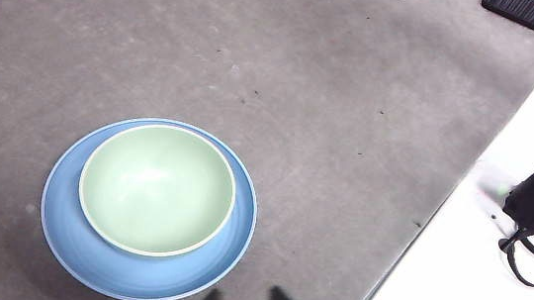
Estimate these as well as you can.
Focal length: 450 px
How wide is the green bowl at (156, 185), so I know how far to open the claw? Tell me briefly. Something like 14 cm.
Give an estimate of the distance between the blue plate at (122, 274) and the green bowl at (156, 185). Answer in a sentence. My estimate is 11 cm.
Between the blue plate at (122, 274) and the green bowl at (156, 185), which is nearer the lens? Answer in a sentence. It's the blue plate.
